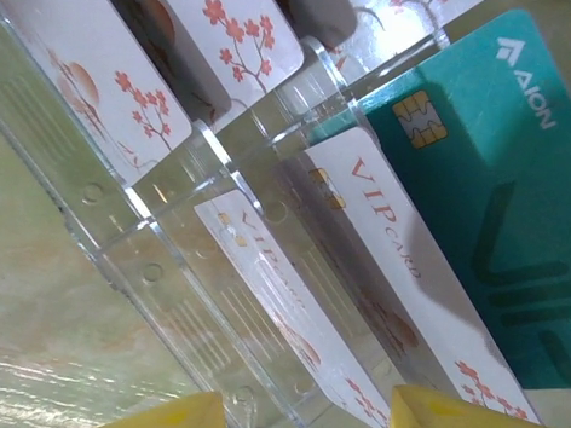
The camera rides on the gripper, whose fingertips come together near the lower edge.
Operator: quick check: the teal card located at <513, 261> left or right of the tool tip
Robot: Right.
Operator: Give the lateral move that would center the gripper on the white blossom-print card located at <392, 267>. (Unit: centimeters)
Robot: Right 2.0 cm.
